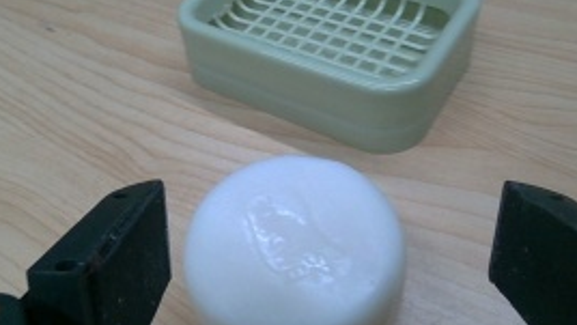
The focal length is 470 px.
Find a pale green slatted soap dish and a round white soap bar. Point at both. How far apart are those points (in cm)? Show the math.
Pale green slatted soap dish: pixel (328, 31), depth ≈ 22.2 cm
Round white soap bar: pixel (293, 246), depth ≈ 12.9 cm
Difference in the image plane ≈ 9.3 cm
Depth difference = 22.2 - 12.9 = 9.3 cm
Distance = sqrt(difference in the image plane^2 + depth difference^2) = sqrt(9.3^2 + 9.3^2) = 13.2 cm
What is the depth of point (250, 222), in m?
0.14
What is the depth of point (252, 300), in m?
0.12
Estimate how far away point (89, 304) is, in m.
0.07
